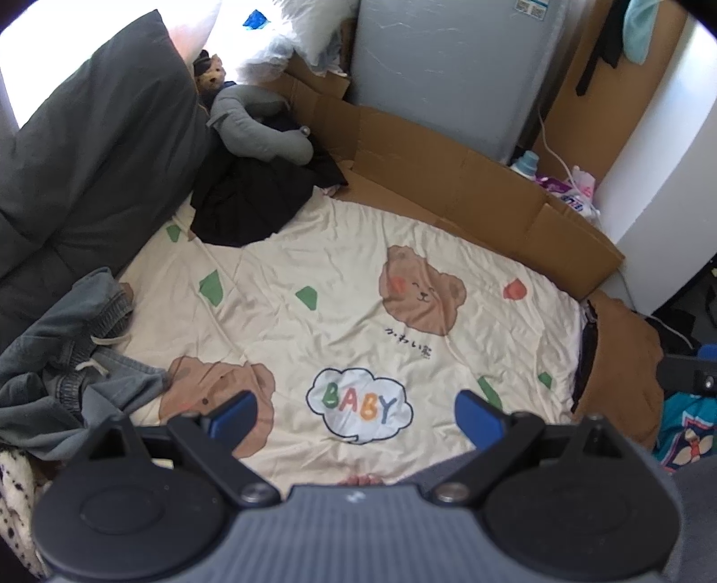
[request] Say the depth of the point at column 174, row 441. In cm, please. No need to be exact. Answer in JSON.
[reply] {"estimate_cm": 8}
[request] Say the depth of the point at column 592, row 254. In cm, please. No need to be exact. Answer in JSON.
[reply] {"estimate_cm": 60}
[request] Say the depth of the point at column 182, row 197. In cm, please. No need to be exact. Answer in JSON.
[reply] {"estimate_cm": 66}
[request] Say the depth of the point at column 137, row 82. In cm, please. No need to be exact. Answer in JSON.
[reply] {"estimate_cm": 42}
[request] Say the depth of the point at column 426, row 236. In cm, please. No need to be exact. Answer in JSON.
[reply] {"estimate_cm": 77}
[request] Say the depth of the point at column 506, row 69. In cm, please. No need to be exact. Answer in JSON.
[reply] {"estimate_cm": 50}
